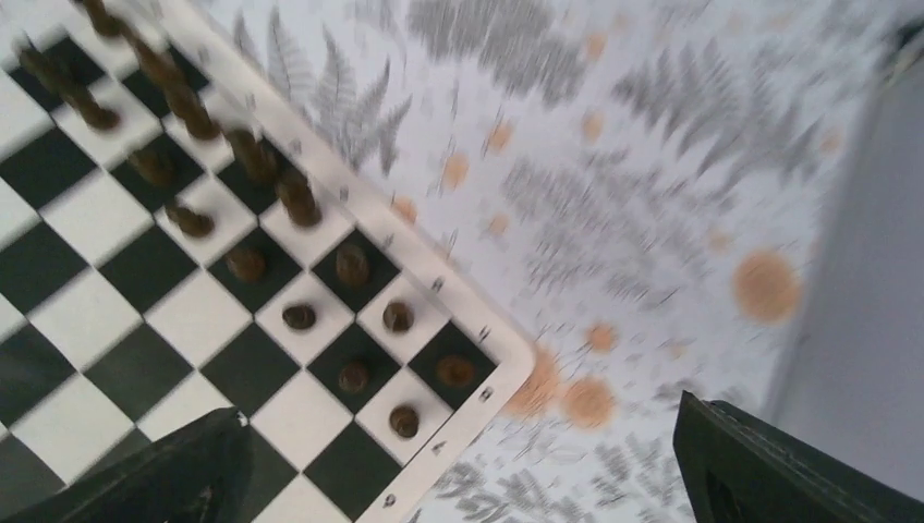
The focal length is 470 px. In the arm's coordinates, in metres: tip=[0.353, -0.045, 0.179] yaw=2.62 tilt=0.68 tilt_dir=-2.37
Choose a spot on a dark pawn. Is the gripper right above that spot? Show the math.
Dark pawn: at (245, 260)
Where the gripper would land: (411, 390)
Gap right in the image: about -0.087 m
Gap up in the image: about 0.064 m
Image right, in the arm's axes = (cos(yaw), sin(yaw)) = (cos(2.62), sin(2.62)) = (-0.867, 0.498)
Image up, in the arm's axes = (-sin(yaw), cos(yaw)) = (-0.498, -0.867)
Move = gap right * image right + gap up * image up = -0.087 * (-0.867, 0.498) + 0.064 * (-0.498, -0.867) = (0.044, -0.099) m
New position = tip + move = (0.353, -0.045) + (0.044, -0.099) = (0.397, -0.144) m
Length of the move = sqrt(0.044^2 + (-0.099)^2) = 0.108 m
Lined up (within 0.02 m)? 0.108 >= 0.02, so no
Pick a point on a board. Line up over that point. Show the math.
Board: at (148, 342)
Where the gripper would land: (411, 390)
Gap right in the image: about -0.134 m
Gap up in the image: about 0.024 m
Image right, in the arm's axes = (cos(yaw), sin(yaw)) = (cos(2.62), sin(2.62)) = (-0.867, 0.498)
Image up, in the arm's axes = (-sin(yaw), cos(yaw)) = (-0.498, -0.867)
Move = gap right * image right + gap up * image up = -0.134 * (-0.867, 0.498) + 0.024 * (-0.498, -0.867) = (0.104, -0.088) m
New position = tip + move = (0.353, -0.045) + (0.104, -0.088) = (0.457, -0.133) m
Length of the move = sqrt(0.104^2 + (-0.088)^2) = 0.136 m
Already lined up (within 0.02 m)? 0.136 >= 0.02, so no
